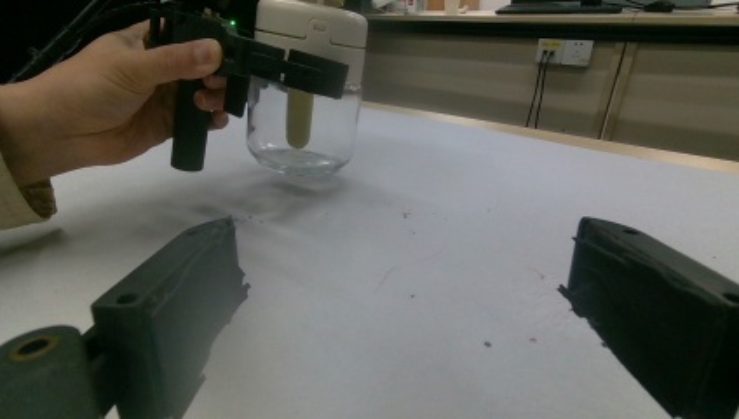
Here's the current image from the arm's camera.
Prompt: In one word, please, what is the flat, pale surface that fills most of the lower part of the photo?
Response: Table

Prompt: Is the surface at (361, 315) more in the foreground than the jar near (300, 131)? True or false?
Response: true

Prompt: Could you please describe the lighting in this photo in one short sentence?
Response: The lighting is rather dim, with soft shadows on the table.

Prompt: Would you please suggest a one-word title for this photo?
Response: Gripping

